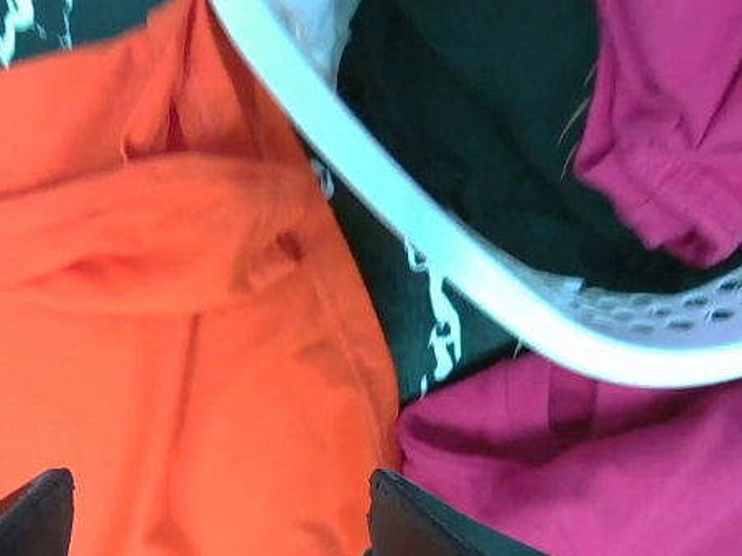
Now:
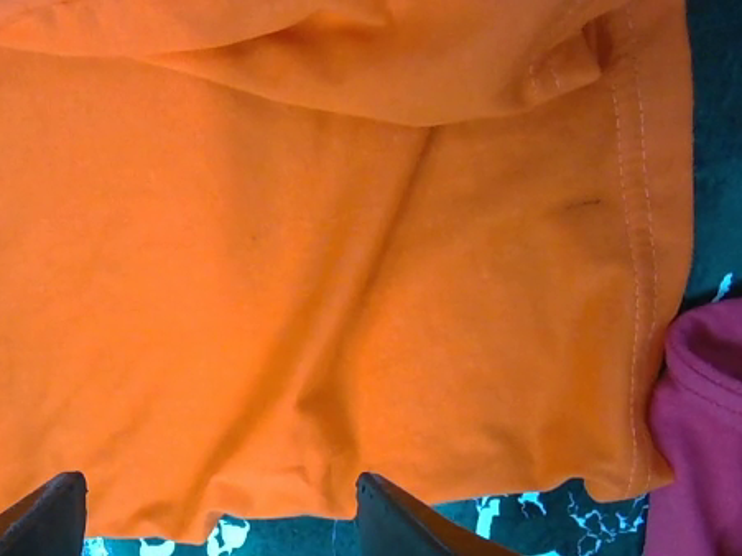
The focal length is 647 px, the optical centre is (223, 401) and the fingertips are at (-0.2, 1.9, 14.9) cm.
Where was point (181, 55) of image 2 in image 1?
out of view
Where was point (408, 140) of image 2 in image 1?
[180, 325]
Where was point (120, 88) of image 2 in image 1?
out of view
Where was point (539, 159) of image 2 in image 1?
[274, 323]
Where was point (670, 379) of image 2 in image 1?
[408, 460]
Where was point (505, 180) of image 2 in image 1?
[255, 341]
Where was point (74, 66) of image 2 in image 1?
out of view
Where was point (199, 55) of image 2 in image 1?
[10, 288]
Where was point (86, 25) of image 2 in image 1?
out of view
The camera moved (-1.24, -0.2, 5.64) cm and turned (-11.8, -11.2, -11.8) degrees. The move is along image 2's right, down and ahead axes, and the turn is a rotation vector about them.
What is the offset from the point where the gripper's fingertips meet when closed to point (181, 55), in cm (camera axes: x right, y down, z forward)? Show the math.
Same point in image 1: out of view, so can't triangulate
Depth by eye ≈ 21.3 cm
Right of the camera = (x − centre x) × depth / focal length = (181 − 223) × 21.3 / 647 = -1.4 cm
Down from the camera = (y − centre y) × depth / focal length = (55 − 401) × 21.3 / 647 = -11.4 cm
From the fingertips = (right, down, depth) − fingertips = (-1.4, -11.4, 21.3) − (-0.2, 1.9, 14.9) = (-1.2, -13.3, 6.4) cm
Between the fingers? no
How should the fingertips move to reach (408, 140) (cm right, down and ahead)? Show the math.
Same point in image 1: (180, 325)
Lens distortion: small
Without the rotation = (180, 325) rotated by (11.8, 11.2, 11.8) degrees = (339, 189)
Shift in x = 339 − 408 = -69 px
Pixels from centre = 339 − 223 = 116 px
Depth = (focal length × move right − pixels from centre × move ahead) / shift = (647 × (-1.24) − 116 × 5.64) / (-69) = (-802.28 − 654.24) / (-69) = -1456.52 / (-69) = 21.1 cm
Right of the camera = (x − centre x) × depth / focal length = (408 − 223) × 21.1 / 647 = 6.0 cm
Down from the camera = (y − centre y) × depth / focal length = (140 − 401) × 21.1 / 647 = -8.5 cm
From the fingertips = (right, down, depth) − fingertips = (6.0, -8.5, 21.1) − (-0.2, 1.9, 14.9) = (6.2, -10.4, 6.2) cm
Between the fingers? no
